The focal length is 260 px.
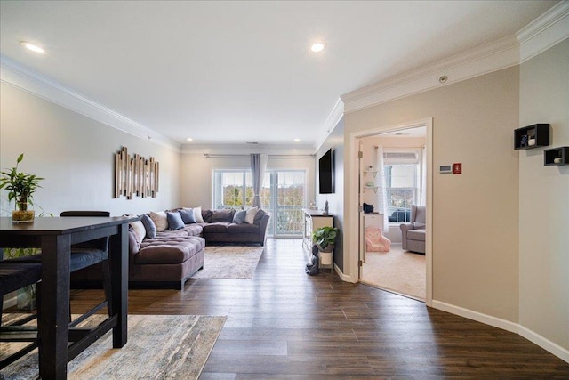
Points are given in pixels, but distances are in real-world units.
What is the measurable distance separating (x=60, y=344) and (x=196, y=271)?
8.80ft

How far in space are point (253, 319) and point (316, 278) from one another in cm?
150

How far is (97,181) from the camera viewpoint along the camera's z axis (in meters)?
4.20

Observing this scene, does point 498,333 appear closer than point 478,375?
No

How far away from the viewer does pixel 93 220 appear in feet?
6.28

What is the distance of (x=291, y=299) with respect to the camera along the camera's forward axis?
10.1ft

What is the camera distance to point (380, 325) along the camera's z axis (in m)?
2.48

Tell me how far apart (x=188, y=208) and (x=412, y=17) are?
20.4ft

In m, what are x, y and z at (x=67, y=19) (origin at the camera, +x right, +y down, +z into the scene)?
(-1.79, -1.40, 2.13)

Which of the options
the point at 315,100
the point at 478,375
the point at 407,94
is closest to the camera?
the point at 478,375

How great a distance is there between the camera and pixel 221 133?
6191mm

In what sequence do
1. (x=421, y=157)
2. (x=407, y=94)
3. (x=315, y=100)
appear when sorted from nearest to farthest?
(x=407, y=94), (x=315, y=100), (x=421, y=157)

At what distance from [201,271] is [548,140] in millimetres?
4380

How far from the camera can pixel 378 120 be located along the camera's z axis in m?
3.40

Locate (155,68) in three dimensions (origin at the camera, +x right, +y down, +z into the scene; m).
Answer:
(-1.48, -1.38, 2.96)

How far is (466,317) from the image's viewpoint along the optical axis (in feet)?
8.62

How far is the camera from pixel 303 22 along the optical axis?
214cm

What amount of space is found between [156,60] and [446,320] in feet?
13.2

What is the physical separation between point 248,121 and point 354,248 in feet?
10.2

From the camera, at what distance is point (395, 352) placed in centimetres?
206

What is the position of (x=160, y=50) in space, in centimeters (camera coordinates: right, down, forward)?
(-123, -139, 257)

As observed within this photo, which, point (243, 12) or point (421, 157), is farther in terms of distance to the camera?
point (421, 157)

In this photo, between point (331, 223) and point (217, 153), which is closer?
point (331, 223)
